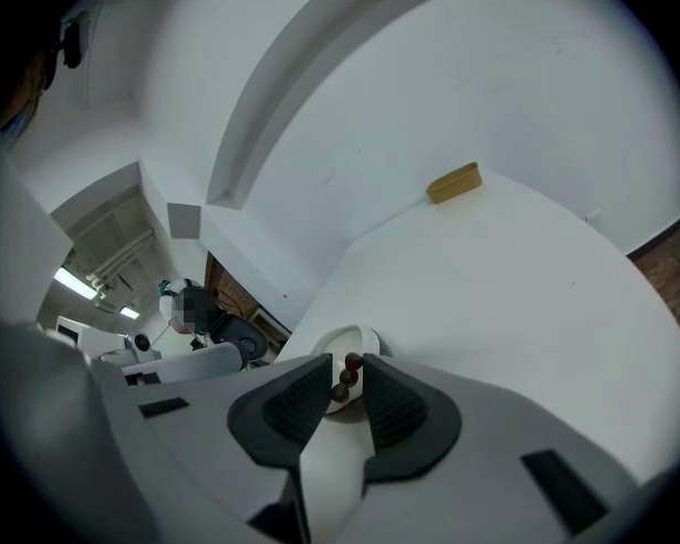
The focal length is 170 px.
small tan block pixel: (455, 181)
